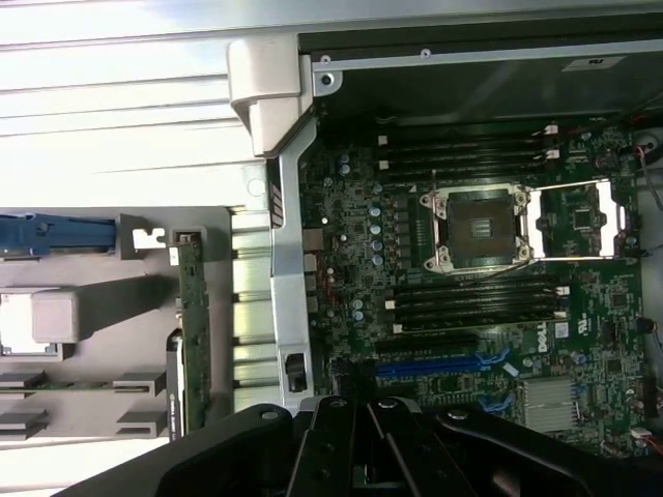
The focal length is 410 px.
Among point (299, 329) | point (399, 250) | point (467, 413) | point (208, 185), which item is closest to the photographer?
point (467, 413)

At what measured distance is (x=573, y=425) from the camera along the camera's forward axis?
0.36 metres

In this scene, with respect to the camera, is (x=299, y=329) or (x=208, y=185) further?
(x=208, y=185)

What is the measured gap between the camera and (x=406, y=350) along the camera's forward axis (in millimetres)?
352

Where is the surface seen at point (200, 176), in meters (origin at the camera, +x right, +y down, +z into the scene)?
(-0.117, -0.070, 0.368)

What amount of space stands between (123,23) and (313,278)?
0.941 ft

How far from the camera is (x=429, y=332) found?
35.2 centimetres

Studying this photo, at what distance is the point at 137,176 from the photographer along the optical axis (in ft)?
1.21

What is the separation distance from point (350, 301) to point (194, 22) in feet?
0.94

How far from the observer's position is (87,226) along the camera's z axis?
0.944ft

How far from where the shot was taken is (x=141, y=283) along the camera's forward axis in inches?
12.94

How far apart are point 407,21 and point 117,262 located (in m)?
0.34

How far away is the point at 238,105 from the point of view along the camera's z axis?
0.21 metres

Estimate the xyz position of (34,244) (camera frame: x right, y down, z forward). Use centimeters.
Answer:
(-17.1, -0.5, 23.3)

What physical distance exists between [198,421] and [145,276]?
0.423 ft

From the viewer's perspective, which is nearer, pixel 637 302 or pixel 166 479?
pixel 166 479

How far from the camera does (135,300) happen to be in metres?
0.31

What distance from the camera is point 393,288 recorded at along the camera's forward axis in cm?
34.7

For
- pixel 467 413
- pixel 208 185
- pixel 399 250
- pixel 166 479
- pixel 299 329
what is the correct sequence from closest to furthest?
pixel 166 479, pixel 467 413, pixel 299 329, pixel 399 250, pixel 208 185

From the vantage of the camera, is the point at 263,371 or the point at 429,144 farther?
the point at 263,371

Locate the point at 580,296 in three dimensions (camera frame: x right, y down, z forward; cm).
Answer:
(22.1, 3.8, 35.7)

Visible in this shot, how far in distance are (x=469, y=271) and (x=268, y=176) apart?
0.21 meters

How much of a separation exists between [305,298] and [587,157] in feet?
0.98
